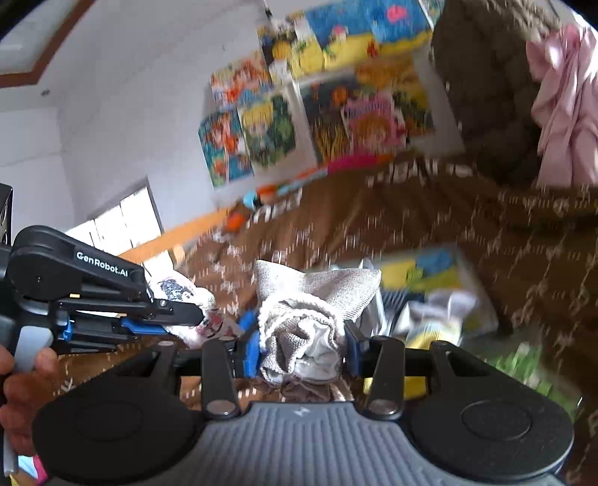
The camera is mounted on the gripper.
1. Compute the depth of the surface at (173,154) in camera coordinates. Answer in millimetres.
1353mm.
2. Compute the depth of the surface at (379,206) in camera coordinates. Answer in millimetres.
628mm.
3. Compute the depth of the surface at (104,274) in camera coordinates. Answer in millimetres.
123mm.
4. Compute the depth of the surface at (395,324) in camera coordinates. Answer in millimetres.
269mm.
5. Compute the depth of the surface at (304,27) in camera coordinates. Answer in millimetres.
924mm.
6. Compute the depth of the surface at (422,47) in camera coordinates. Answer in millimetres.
803mm.
